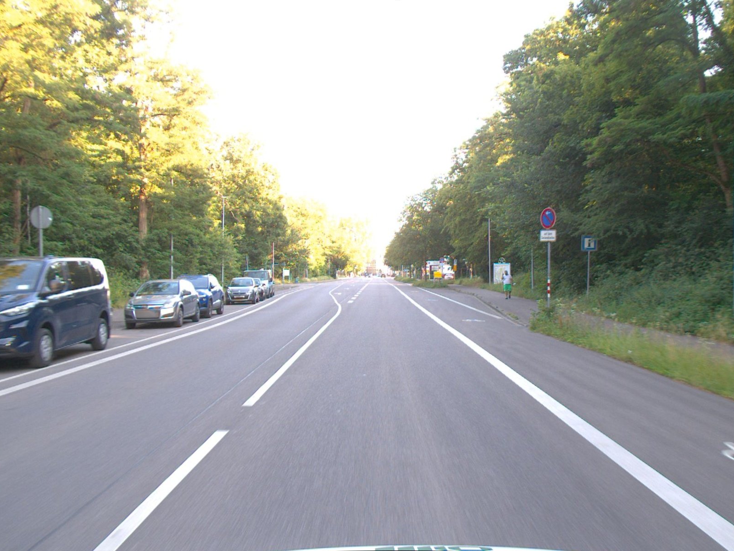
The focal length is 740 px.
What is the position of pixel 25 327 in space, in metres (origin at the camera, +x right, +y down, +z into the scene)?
(-5.84, 0.85, 12.90)

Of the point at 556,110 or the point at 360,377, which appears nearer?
the point at 360,377

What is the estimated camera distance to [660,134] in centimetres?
2671

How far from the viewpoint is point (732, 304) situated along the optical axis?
64.2ft

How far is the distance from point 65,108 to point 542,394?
28.2 m

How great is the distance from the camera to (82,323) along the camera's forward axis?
49.7 feet

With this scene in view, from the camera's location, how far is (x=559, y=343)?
17.8m

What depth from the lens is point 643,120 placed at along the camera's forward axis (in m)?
27.6

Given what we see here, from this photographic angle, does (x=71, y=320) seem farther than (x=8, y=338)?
Yes

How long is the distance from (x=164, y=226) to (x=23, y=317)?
111ft

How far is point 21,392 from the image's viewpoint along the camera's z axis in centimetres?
1067

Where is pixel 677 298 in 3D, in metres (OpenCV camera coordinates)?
(9.44, 0.65, 22.15)

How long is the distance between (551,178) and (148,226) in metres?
24.9

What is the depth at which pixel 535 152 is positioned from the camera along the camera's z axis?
122 ft

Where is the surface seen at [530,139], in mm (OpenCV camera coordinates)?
(8141, -6432, 36507)

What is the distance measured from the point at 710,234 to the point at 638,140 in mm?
4492

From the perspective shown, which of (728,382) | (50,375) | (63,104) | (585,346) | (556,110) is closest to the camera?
(728,382)

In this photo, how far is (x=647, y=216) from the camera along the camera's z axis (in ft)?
93.8

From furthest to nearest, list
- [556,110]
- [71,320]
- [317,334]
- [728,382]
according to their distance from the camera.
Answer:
[556,110] → [317,334] → [71,320] → [728,382]

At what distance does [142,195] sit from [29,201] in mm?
13317

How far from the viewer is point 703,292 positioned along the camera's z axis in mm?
20249

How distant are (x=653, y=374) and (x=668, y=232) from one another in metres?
16.1

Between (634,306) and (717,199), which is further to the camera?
(717,199)
